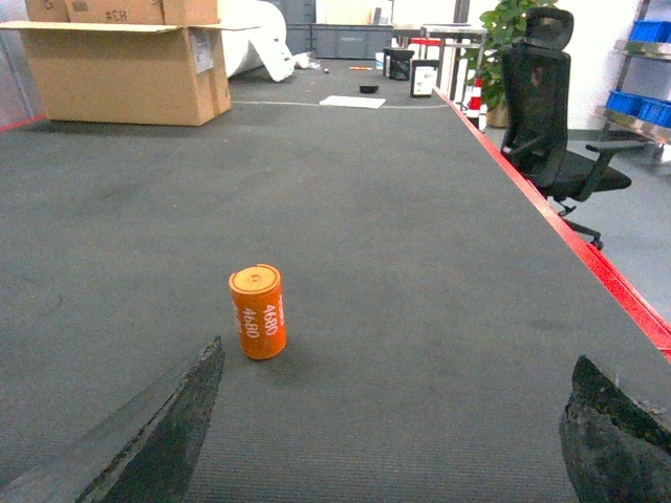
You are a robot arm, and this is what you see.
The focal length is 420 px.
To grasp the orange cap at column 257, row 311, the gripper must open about 0.043 m.
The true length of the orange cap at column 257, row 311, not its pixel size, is 0.089 m.
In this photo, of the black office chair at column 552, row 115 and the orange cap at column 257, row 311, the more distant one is the black office chair.
